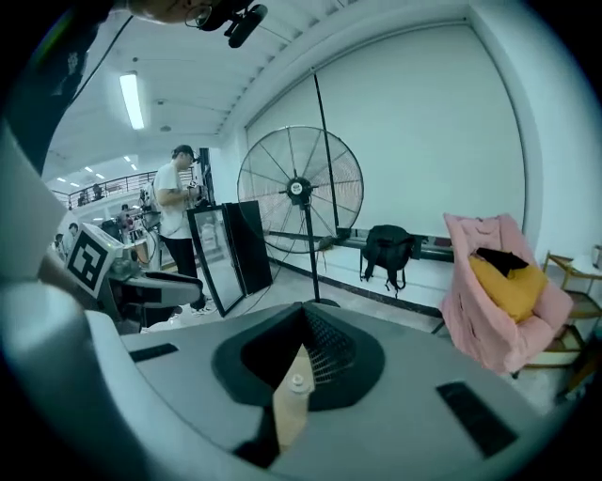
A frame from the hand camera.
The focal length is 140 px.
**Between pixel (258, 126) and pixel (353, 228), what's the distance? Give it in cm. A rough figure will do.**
237

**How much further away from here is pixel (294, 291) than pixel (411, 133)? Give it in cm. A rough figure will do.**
72

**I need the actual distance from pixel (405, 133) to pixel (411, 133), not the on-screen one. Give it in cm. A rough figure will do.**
5

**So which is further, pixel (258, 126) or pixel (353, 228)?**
pixel (258, 126)

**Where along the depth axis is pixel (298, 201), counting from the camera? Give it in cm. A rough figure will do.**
86

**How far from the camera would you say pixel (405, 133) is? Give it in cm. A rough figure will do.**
87

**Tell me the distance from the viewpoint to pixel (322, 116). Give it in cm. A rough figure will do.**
130

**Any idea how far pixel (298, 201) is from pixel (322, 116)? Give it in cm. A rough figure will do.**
121

